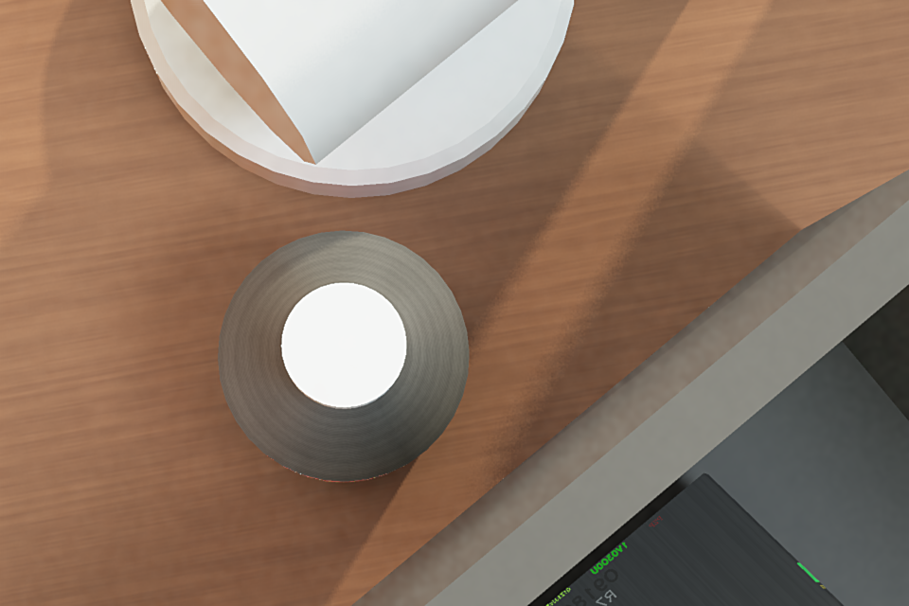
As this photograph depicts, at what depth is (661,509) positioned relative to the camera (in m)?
0.64

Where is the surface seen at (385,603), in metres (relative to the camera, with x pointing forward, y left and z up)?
(0.547, 0.017, -0.075)

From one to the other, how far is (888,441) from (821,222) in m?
0.08

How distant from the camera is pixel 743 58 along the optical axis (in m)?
0.68

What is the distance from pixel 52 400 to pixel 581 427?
0.17m

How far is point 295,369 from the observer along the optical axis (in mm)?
530

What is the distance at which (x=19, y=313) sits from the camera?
66.6 centimetres

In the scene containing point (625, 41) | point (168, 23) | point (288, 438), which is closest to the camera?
point (288, 438)

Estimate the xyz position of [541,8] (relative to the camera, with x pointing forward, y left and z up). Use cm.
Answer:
(64.6, -2.5, 8.7)

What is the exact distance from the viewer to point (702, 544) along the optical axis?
0.63 meters

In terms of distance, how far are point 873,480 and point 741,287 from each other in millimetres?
81

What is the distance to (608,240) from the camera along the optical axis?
67.7cm

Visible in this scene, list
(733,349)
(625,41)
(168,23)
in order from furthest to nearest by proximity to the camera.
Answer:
(625,41), (168,23), (733,349)

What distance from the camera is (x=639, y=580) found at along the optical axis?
62.8 cm

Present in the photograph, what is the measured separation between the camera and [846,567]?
669mm

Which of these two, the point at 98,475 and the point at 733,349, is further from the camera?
the point at 98,475

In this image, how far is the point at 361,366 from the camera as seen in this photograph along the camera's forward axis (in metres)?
0.53

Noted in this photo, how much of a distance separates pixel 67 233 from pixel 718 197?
0.20 metres

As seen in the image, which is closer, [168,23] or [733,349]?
[733,349]

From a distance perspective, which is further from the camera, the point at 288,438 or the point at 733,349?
the point at 288,438

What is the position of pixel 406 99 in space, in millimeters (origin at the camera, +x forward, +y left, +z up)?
(642, 14, 59)

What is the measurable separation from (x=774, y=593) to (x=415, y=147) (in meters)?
0.16

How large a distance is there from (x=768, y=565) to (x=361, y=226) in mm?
162
